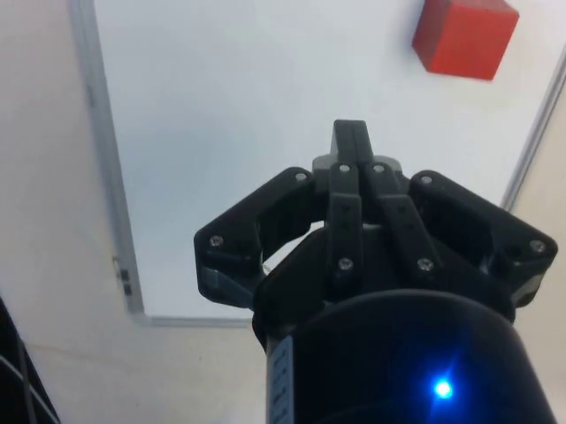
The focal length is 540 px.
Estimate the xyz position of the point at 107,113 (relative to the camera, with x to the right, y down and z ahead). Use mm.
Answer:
(-151, -92, 462)

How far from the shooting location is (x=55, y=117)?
46.7 centimetres

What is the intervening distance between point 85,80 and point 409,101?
0.881 feet

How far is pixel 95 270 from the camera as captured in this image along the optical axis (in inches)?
23.38

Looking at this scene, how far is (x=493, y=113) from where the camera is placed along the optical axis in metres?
0.463

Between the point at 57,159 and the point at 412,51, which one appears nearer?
the point at 412,51

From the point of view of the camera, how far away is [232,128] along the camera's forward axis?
46.9 centimetres

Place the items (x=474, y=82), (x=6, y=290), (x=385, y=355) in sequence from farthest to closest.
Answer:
(x=6, y=290) > (x=474, y=82) > (x=385, y=355)

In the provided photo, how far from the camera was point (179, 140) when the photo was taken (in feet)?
1.565

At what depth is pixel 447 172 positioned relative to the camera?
1.651 feet

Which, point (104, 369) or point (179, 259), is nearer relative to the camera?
point (179, 259)

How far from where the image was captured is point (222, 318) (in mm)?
639

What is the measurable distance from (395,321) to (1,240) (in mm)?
552

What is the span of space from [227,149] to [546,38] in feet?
0.897

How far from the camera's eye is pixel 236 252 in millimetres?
158

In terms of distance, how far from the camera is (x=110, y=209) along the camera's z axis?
20.87 inches

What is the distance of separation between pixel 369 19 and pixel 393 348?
13.85 inches

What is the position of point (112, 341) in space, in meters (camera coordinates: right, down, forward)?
(-0.215, 0.151, 0.679)

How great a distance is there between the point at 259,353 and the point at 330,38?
426 millimetres

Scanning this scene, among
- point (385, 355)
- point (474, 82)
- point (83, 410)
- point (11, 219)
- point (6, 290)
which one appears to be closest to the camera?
point (385, 355)

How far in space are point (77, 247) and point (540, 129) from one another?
0.466 m

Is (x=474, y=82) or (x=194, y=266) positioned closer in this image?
(x=474, y=82)

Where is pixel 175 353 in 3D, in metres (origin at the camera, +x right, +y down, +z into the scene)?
(-0.141, 0.171, 0.698)
